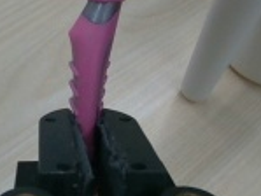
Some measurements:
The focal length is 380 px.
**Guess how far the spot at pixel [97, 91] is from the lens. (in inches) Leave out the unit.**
3.9

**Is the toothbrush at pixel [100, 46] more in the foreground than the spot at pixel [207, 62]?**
Yep

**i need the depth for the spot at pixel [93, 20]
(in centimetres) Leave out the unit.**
9.2

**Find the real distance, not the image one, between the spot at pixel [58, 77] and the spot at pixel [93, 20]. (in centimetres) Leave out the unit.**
15.2

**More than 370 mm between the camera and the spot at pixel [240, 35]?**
Nope

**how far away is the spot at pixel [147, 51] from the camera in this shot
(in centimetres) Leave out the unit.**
26.0

